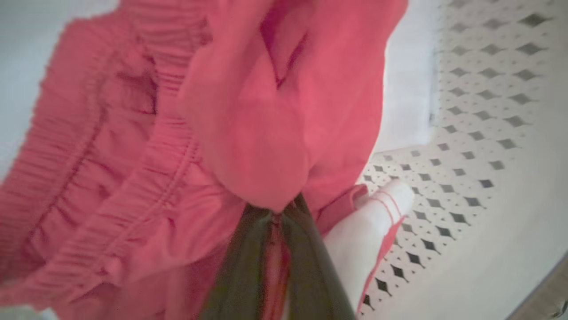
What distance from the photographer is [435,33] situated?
12.0 cm

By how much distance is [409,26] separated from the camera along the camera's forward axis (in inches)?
4.85

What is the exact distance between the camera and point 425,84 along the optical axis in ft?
0.464

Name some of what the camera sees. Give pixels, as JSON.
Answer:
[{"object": "red shorts", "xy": [248, 134]}]

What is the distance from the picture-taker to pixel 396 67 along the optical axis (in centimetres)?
14.1
